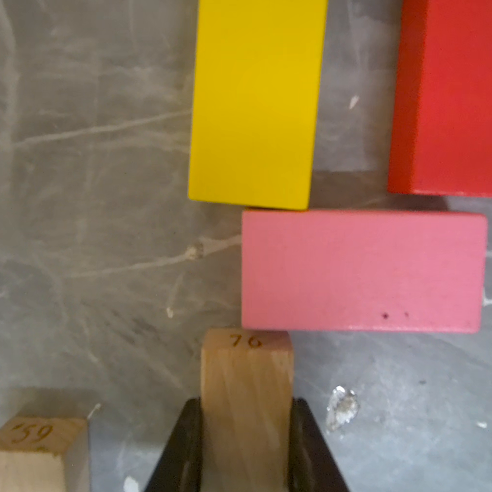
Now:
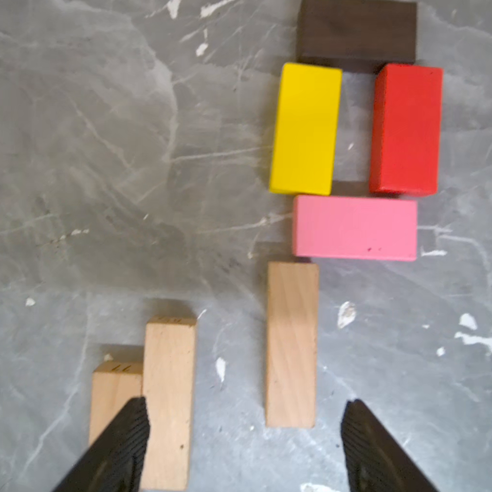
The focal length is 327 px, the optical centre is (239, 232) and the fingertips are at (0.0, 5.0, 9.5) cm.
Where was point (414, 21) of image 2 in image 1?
out of view
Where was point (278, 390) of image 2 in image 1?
out of view
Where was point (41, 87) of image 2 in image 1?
out of view
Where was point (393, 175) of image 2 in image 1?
[439, 165]
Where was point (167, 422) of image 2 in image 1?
out of view
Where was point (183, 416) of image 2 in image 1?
out of view
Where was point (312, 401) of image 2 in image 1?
out of view
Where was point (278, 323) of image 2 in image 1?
[217, 450]
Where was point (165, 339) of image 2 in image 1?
[13, 477]
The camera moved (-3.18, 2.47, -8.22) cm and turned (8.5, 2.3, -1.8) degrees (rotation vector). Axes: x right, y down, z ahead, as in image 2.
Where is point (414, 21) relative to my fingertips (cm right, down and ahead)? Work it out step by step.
Same point in image 1: out of view, so can't triangulate
Estimated depth ≈ 16.8 cm
Right of the camera ≈ 9.0 cm
Down from the camera ≈ -10.2 cm
From the fingertips = (right, down, depth) - fingertips = (9.0, -10.2, 16.8) - (0.0, 5.0, 9.5) = (9.0, -15.2, 7.3) cm
Between the fingers? no
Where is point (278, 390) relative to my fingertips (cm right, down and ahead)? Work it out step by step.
Same point in image 1: out of view, so can't triangulate
Estimated depth ≈ 16.1 cm
Right of the camera ≈ 1.9 cm
Down from the camera ≈ 7.3 cm
From the fingertips = (right, down, depth) - fingertips = (1.9, 7.3, 16.1) - (0.0, 5.0, 9.5) = (1.9, 2.3, 6.6) cm
Between the fingers? no
